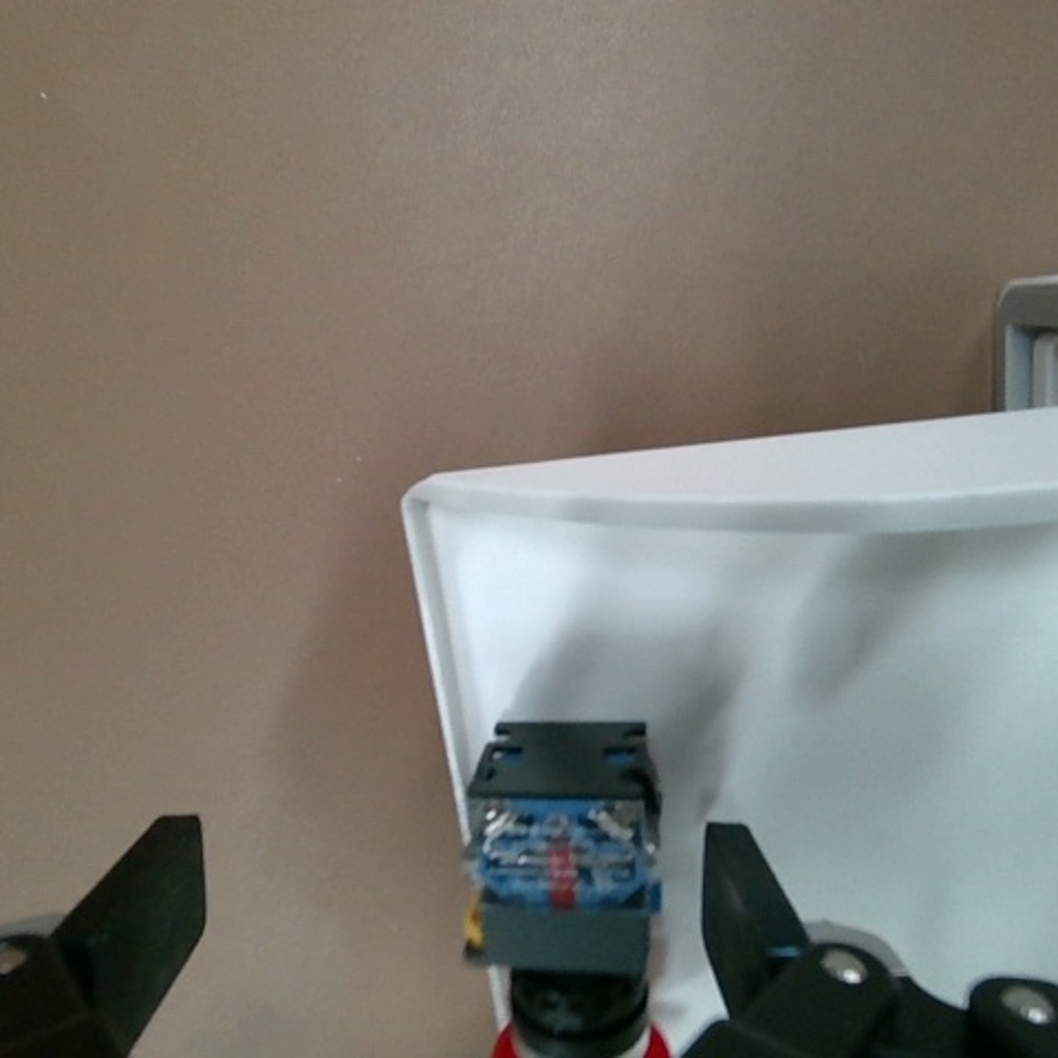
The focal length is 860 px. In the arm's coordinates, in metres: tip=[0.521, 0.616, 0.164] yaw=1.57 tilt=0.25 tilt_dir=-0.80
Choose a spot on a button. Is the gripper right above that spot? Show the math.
Button: at (567, 858)
Spot straight below the gripper: (465, 829)
Offset right in the picture ≈ 0.021 m
Offset up in the picture ≈ -0.002 m
Picture right, in the arm's axes = (cos(yaw), sin(yaw)) = (cos(1.57), sin(1.57)) = (0.001, 1.000)
Picture up, in the arm's axes = (-sin(yaw), cos(yaw)) = (-1.000, 0.001)
Move = offset right * picture right + offset up * picture up = 0.021 * (0.001, 1.000) + (-0.002) * (-1.000, 0.001) = (0.002, 0.021) m
Goal = tip + move = (0.521, 0.616) + (0.002, 0.021) = (0.523, 0.637) m
Distance to move = sqrt(0.002^2 + 0.021^2) = 0.021 m
Lined up (within 0.02 m)? 0.021 >= 0.02, so no
